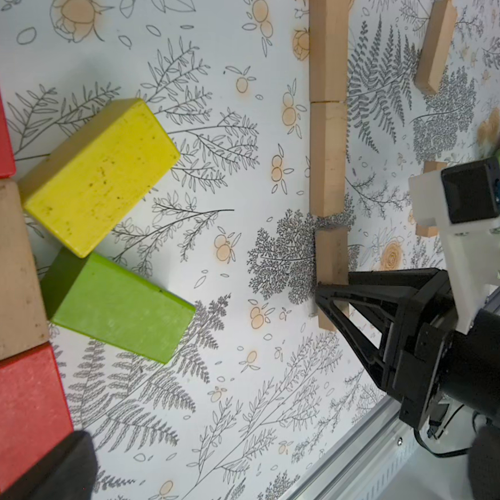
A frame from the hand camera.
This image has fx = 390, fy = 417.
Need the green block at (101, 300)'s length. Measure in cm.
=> 6.5
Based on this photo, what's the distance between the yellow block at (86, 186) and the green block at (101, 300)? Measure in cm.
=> 4.5
